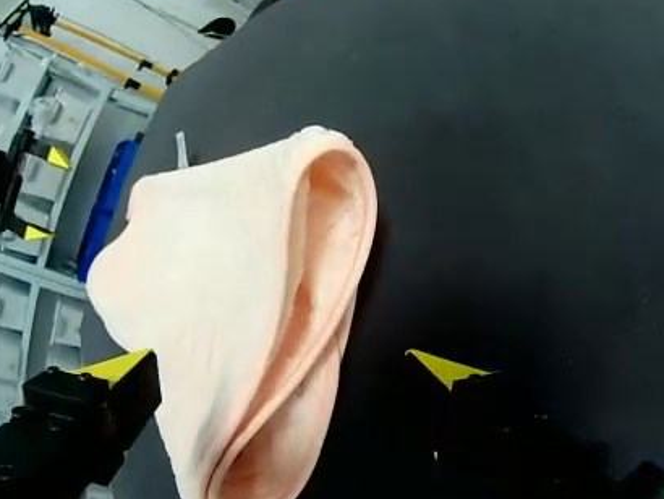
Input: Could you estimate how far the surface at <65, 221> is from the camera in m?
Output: 1.71 meters
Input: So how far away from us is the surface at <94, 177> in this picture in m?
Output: 1.80 meters
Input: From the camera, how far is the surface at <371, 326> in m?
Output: 0.14 meters
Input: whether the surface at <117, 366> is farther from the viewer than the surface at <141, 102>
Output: no
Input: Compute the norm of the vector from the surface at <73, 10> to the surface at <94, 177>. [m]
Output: 1.19 meters
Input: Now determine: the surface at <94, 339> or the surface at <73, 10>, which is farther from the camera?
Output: the surface at <73, 10>
